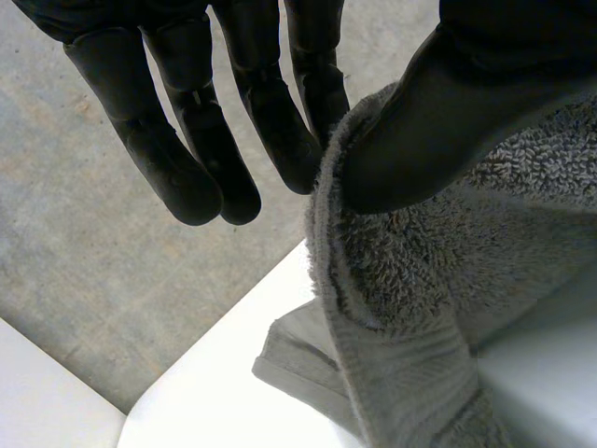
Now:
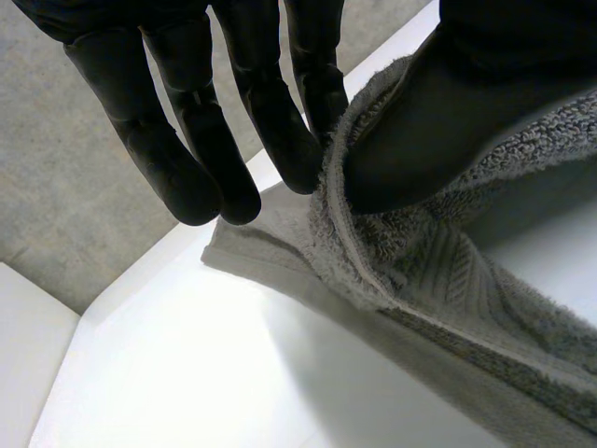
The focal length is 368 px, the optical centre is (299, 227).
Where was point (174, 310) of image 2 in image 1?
[225, 426]
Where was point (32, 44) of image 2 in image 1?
[98, 161]
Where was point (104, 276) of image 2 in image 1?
[150, 372]
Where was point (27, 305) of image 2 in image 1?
[77, 408]
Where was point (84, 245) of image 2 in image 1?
[133, 341]
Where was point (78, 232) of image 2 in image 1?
[128, 329]
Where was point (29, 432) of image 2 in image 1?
out of view
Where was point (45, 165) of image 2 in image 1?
[101, 266]
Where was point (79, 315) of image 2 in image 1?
[125, 414]
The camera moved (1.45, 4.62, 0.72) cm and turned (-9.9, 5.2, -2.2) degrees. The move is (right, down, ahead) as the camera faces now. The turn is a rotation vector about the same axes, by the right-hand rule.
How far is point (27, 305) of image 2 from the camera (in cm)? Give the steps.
In image 1: (77, 408)
Lens distortion: small
Corrected for the turn = (77, 408) rotated by (9.9, -5.2, 2.2) degrees = (40, 334)
Parallax in y = 334 - 305 = 29 px
Pixels from centre = 334 - 227 = 107 px
Depth = (focal length * move down - pixels from centre * move ahead) / parallax = (368 * 4.62 - 107 * 0.72) / 29 = (1700.16 - 77.04) / 29 = 1623.12 / 29 = 56.0 cm
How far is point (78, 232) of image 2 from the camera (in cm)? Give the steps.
In image 1: (128, 329)
Lens distortion: small
Corrected for the turn = (128, 329) rotated by (9.9, -5.2, 2.2) degrees = (89, 259)
Parallax in y = 259 - 232 = 27 px
Pixels from centre = 259 - 227 = 32 px
Depth = (focal length * move down - pixels from centre * move ahead) / parallax = (368 * 4.62 - 32 * 0.72) / 27 = (1700.16 - 23.04) / 27 = 1677.12 / 27 = 62.1 cm
